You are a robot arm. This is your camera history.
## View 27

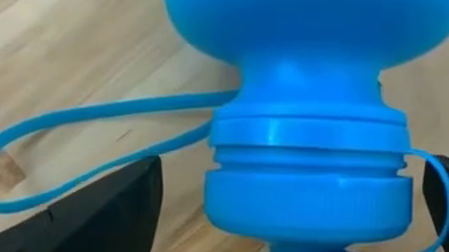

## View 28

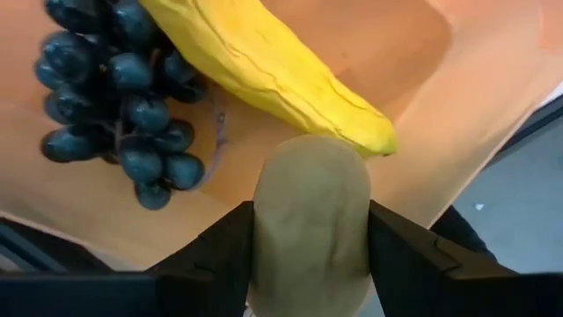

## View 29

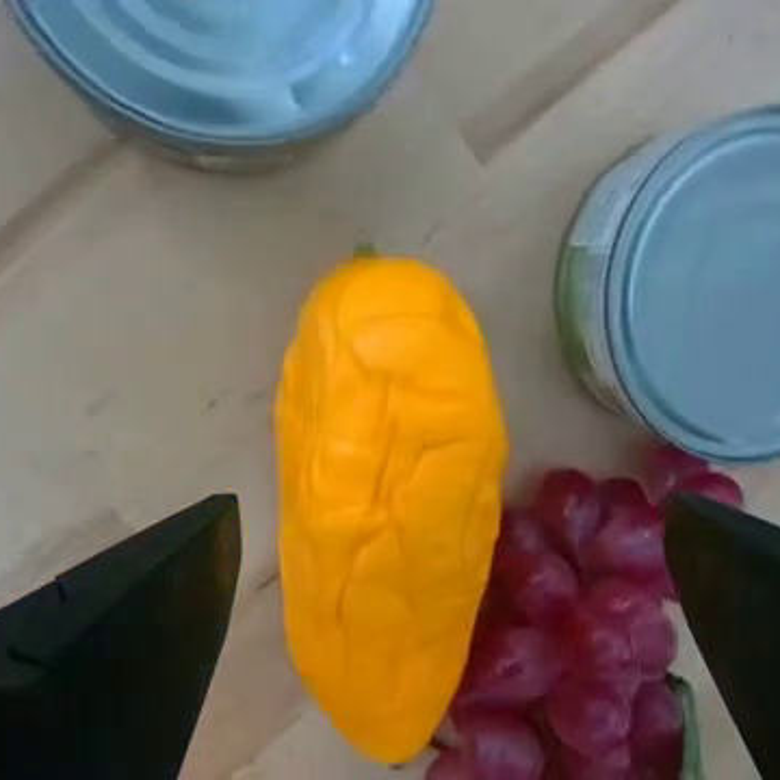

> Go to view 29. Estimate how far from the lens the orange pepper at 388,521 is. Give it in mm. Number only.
141
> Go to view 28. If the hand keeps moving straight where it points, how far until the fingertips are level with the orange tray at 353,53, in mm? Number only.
78
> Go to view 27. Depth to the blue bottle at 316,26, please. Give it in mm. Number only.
79
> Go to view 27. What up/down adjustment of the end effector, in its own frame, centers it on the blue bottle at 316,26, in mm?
up 41
